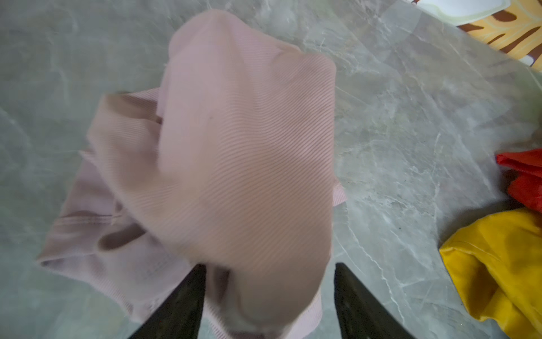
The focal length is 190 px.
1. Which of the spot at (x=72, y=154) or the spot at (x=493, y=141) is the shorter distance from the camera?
the spot at (x=72, y=154)
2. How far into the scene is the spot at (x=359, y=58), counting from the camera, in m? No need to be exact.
0.23m
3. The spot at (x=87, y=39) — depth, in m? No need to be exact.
0.17m
